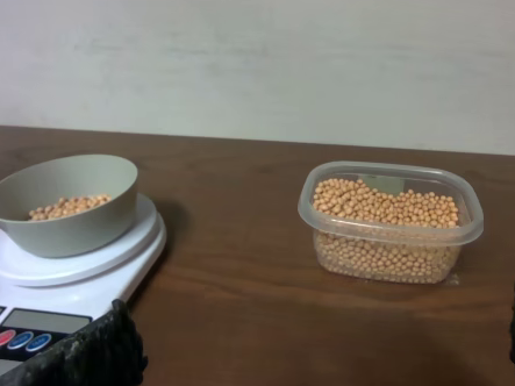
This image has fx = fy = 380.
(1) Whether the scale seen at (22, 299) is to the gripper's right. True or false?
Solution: false
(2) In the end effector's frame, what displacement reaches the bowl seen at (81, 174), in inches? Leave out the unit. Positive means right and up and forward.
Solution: [-9.4, -2.7, 11.1]
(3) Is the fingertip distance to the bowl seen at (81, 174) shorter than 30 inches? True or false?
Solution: true
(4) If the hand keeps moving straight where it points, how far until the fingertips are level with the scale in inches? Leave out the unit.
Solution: 6.4
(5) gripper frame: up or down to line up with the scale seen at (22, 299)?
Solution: down
